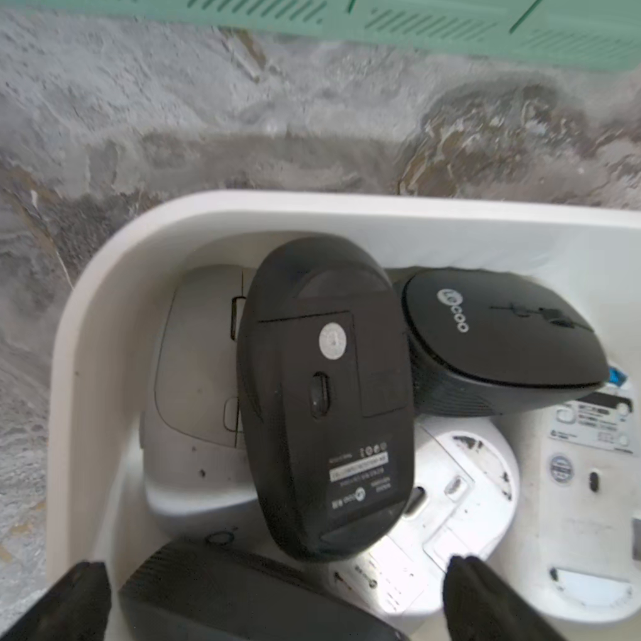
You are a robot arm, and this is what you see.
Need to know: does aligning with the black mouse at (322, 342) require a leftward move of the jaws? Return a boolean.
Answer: false
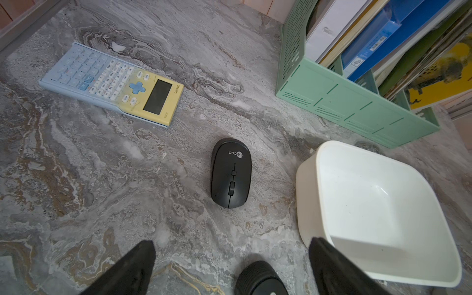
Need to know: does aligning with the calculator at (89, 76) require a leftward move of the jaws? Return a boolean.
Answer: true
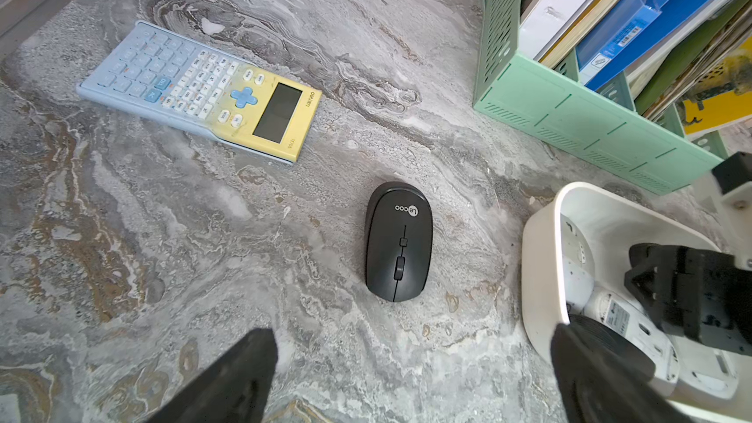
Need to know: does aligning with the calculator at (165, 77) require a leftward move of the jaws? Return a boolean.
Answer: true
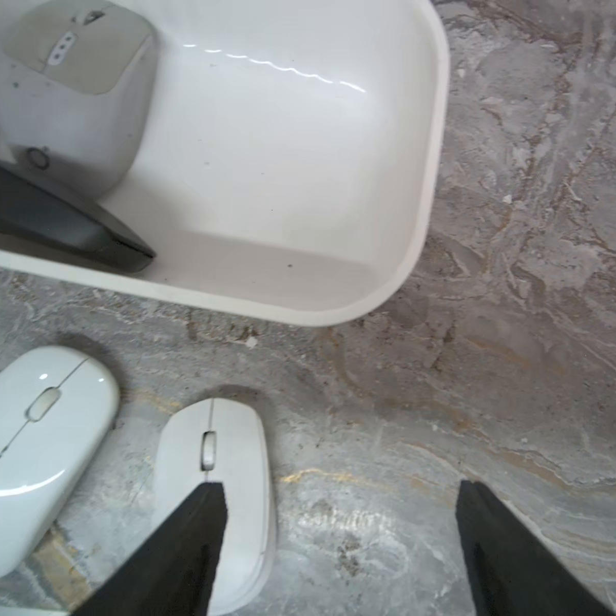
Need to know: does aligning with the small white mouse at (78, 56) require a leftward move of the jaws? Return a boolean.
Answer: true
